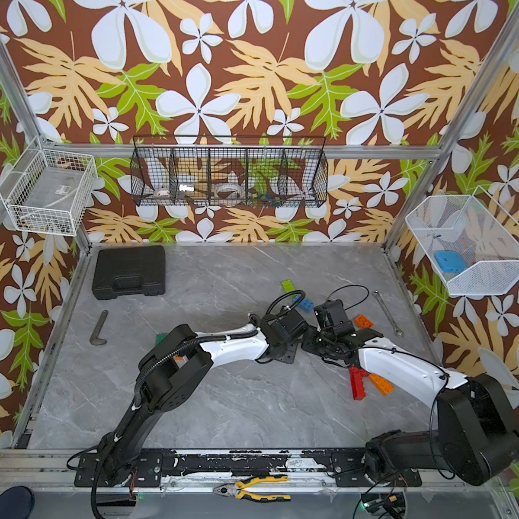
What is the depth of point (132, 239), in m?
1.255
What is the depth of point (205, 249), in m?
1.241
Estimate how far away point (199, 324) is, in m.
1.008
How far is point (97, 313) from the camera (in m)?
1.034
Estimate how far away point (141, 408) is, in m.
0.566
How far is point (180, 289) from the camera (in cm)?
109.9
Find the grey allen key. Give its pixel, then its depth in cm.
(94, 339), 96.9 cm
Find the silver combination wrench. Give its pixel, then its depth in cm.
(376, 292), 108.6 cm
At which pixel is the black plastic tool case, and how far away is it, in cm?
(114, 274), 105.9 cm
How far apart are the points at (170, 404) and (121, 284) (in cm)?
61.0
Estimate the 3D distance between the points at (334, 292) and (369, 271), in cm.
54.5
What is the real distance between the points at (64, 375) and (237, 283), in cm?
60.8
